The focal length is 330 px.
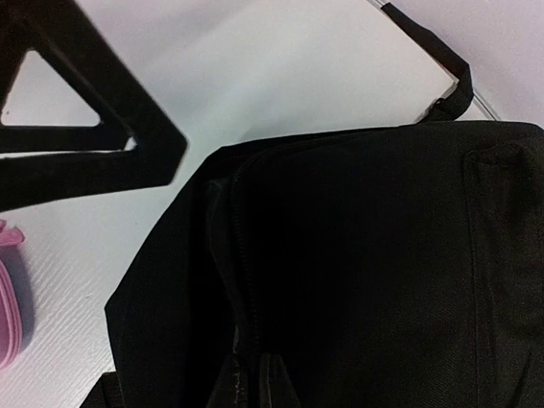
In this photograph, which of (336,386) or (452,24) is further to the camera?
(452,24)

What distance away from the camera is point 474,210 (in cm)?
19.6

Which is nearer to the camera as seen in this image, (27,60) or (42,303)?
(42,303)

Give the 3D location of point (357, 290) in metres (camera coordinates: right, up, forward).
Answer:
(0.046, -0.046, 0.169)

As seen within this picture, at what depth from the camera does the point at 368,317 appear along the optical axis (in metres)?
0.168

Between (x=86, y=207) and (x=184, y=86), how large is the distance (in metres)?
0.127

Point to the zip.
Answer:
(248, 285)

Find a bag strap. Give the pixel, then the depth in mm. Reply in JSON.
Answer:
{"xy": [435, 50], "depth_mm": 350}

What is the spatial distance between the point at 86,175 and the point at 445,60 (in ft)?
1.379

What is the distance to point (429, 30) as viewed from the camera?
35.8 cm

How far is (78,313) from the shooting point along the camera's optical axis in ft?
0.669

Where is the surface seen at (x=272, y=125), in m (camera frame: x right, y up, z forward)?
(0.000, 0.066, 0.271)

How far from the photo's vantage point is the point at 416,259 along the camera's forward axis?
181 millimetres

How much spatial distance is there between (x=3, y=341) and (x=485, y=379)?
1.018ft

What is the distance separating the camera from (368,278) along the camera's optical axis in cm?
17.2

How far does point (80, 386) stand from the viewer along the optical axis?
0.192 meters

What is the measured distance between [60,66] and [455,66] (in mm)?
425

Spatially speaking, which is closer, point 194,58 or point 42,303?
point 42,303

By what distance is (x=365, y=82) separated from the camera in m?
0.308
